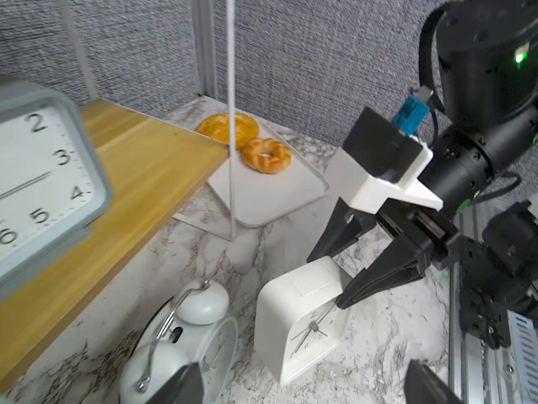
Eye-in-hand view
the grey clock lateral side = left
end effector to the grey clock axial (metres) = 0.100
